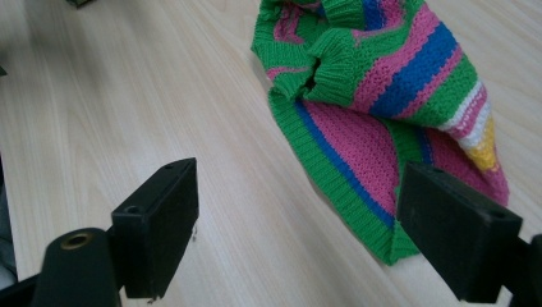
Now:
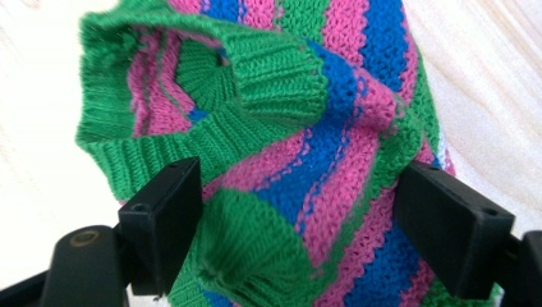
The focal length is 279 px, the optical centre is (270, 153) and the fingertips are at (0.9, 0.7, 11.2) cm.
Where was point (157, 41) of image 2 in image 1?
[288, 14]
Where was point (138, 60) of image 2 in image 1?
[279, 23]
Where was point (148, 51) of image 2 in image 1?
[284, 19]
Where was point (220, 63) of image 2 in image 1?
[317, 23]
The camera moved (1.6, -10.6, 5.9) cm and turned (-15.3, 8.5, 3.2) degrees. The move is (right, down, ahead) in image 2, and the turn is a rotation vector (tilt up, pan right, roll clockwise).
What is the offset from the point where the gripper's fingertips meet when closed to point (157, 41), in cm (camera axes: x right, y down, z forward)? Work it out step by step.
Same point in image 1: (288, 14)
Lens distortion: small
Without the rotation = (288, 14) rotated by (15.3, -8.5, -3.2) degrees = (234, -97)
Parallax in y = -97 - 41 = -138 px
Pixels from centre = -97 - 153 = -250 px
Depth = (focal length * move down - pixels from centre * move ahead) / parallax = (279 * (-10.6) - (-250) * 5.9) / (-138) = (-2957.4 - (-1475)) / (-138) = -1482.4 / (-138) = 10.7 cm
Right of the camera = (x - centre x) * depth / focal length = (157 - 270) * 10.7 / 279 = -4.3 cm
Down from the camera = (y - centre y) * depth / focal length = (41 - 153) * 10.7 / 279 = -4.3 cm
From the fingertips = (right, down, depth) - fingertips = (-4.3, -4.3, 10.7) - (0.9, 0.7, 11.2) = (-5.2, -5.0, -0.5) cm
Between the fingers? no
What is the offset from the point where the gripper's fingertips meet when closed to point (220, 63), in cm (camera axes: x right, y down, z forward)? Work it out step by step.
Same point in image 1: (317, 23)
Lens distortion: small
Without the rotation = (317, 23) rotated by (15.3, -8.5, -3.2) degrees = (269, -83)
Parallax in y = -83 - 63 = -146 px
Pixels from centre = -83 - 153 = -236 px
Depth = (focal length * move down - pixels from centre * move ahead) / parallax = (279 * (-10.6) - (-236) * 5.9) / (-146) = (-2957.4 - (-1392.4)) / (-146) = -1565 / (-146) = 10.7 cm
Right of the camera = (x - centre x) * depth / focal length = (220 - 270) * 10.7 / 279 = -1.9 cm
Down from the camera = (y - centre y) * depth / focal length = (63 - 153) * 10.7 / 279 = -3.5 cm
From the fingertips = (right, down, depth) - fingertips = (-1.9, -3.5, 10.7) - (0.9, 0.7, 11.2) = (-2.8, -4.2, -0.5) cm
Between the fingers? no
